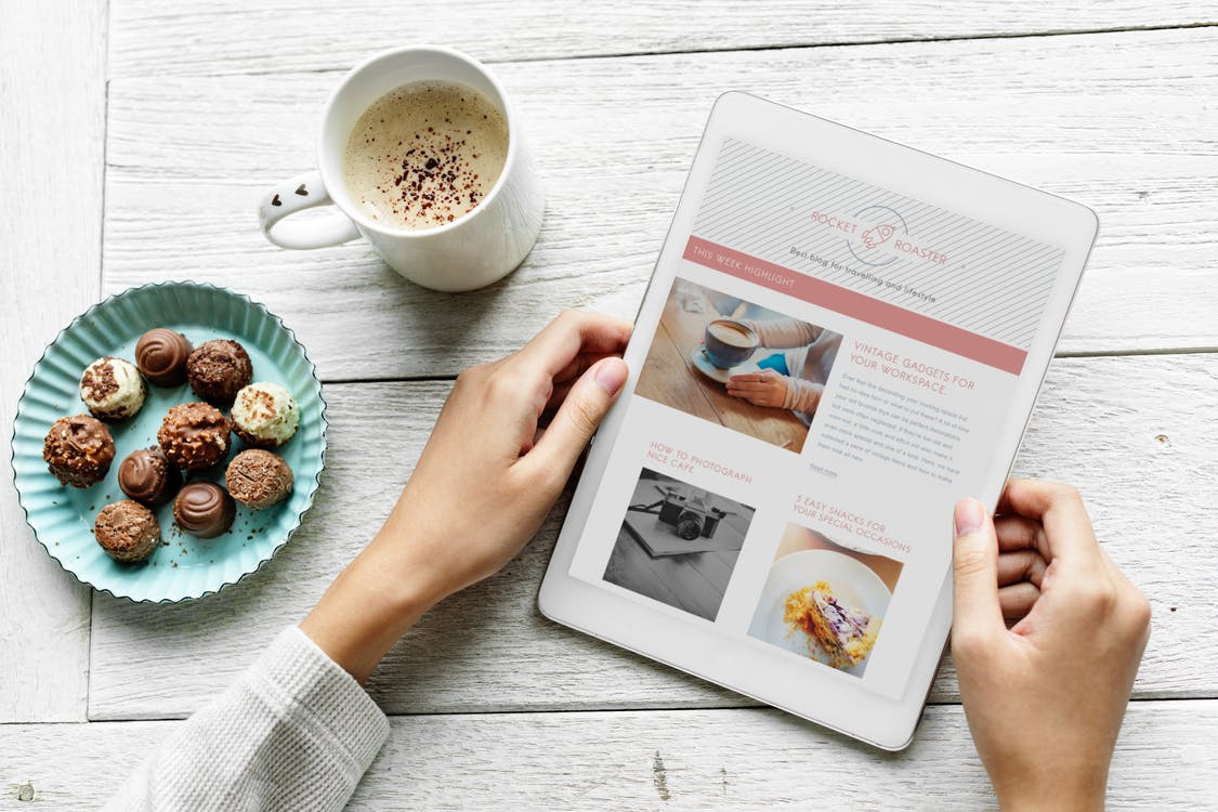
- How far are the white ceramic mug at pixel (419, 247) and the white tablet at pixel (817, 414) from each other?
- 18.3 cm
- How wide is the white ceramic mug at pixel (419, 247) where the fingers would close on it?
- 9.0 cm
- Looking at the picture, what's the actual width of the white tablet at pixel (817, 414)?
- 16.9 cm
